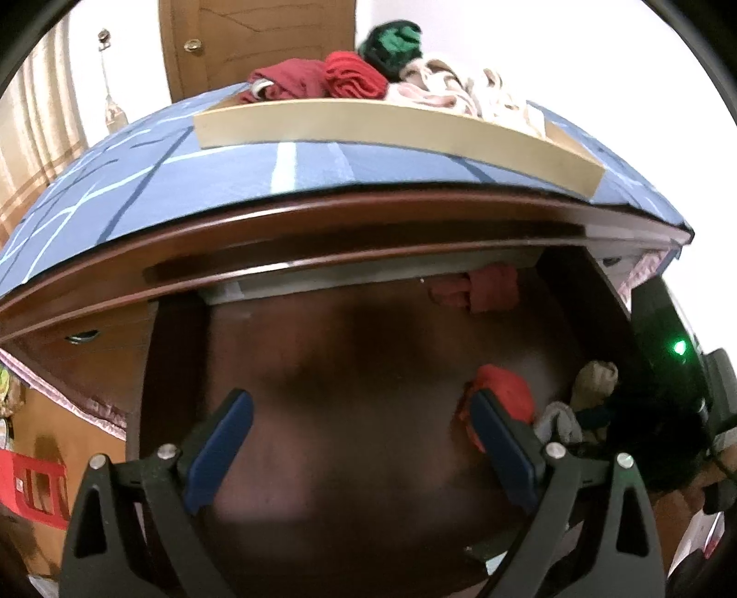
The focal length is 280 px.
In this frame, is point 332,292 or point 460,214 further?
point 332,292

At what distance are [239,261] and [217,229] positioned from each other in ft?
0.130

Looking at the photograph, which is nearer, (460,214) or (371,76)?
(460,214)

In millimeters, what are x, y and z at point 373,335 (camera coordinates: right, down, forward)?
(13, 19, 259)

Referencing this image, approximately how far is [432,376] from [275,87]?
29.1cm

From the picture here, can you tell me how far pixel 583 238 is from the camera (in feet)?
0.666

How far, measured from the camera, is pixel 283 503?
6.80 inches

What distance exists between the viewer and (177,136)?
19.9 cm

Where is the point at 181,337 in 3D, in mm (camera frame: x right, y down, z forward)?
(-150, 19, 202)

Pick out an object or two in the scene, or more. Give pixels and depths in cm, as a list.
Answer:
- blue checked cloth (184, 183): 13.1 cm
- tray (368, 123): 14.7 cm

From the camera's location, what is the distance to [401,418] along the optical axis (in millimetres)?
216

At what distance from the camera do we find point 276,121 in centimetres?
15.0

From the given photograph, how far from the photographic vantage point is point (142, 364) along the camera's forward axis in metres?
0.143

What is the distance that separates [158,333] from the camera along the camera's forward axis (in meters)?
0.166

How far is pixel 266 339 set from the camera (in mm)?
253

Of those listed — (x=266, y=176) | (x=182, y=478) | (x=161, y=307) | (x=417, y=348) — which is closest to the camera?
(x=182, y=478)

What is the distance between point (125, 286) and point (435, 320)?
0.269 m

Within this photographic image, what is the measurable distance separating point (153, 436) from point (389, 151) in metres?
0.235
